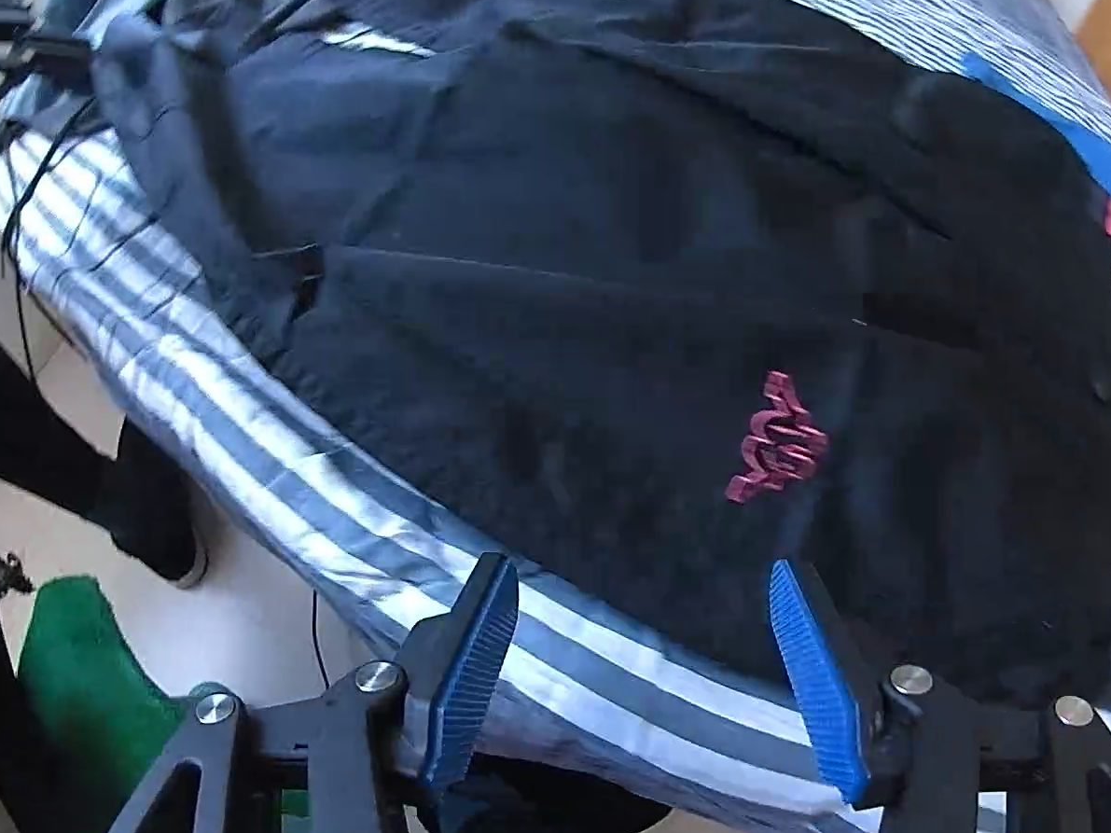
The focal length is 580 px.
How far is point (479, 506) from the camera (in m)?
0.154
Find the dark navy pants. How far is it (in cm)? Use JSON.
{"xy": [640, 256], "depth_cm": 21.5}
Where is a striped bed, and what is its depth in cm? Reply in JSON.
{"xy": [201, 415], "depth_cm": 15.4}
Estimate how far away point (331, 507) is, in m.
0.148
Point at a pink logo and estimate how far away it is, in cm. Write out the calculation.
Pixel: (775, 438)
Edge pixels: (746, 433), (820, 460)
Size in pixels = √((820 − 746)² + (460 − 433)²) = 79 px
Actual size ≈ 2.4 cm
Distance from the camera = focal length × actual size / size in pixels = 580 × 2.4 / 79 = 17.6 cm
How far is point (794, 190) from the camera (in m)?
0.240
